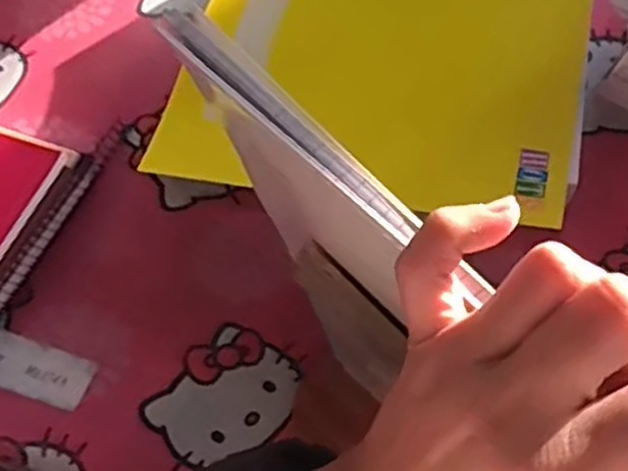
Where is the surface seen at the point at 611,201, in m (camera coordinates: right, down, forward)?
(0.183, -0.022, 0.425)

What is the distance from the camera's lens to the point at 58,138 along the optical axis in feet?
1.759

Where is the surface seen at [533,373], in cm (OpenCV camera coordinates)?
(5.2, 3.3, 16.3)

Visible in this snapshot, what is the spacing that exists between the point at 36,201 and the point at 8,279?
0.169 feet

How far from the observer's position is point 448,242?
0.184 metres

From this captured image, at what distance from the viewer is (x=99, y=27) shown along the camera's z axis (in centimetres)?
58.4

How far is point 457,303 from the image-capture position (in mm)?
193

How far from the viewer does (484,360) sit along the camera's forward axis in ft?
0.567

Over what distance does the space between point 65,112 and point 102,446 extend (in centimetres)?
23.8

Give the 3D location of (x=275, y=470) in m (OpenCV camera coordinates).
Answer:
(-0.011, 0.072, 0.219)

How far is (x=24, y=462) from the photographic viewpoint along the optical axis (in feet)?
1.396

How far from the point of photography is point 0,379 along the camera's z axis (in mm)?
454

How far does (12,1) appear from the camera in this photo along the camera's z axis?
59.4 cm

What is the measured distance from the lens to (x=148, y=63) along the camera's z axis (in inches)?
22.05

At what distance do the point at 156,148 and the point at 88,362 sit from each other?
13.4 cm
